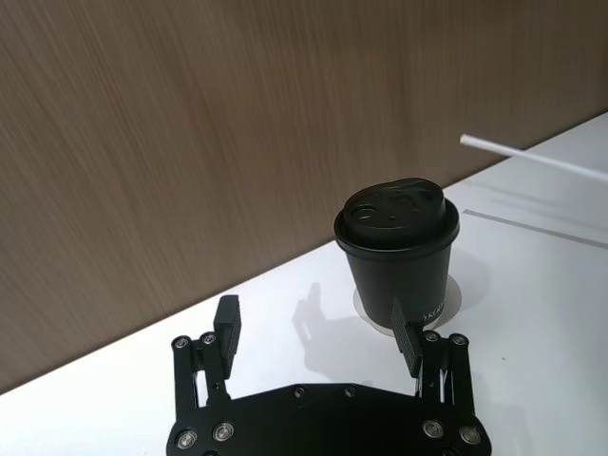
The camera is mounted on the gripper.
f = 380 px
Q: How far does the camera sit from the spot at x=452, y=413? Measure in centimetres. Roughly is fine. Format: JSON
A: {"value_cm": 11}
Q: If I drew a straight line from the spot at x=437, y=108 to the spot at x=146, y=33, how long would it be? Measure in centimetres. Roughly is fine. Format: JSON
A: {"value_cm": 32}
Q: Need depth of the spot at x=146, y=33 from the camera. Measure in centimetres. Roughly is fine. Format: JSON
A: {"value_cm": 29}
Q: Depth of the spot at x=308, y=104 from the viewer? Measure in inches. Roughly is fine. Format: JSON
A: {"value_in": 15}
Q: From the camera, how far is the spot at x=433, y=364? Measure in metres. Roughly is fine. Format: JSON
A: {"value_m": 0.14}
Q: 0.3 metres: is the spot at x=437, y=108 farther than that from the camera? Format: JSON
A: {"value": true}
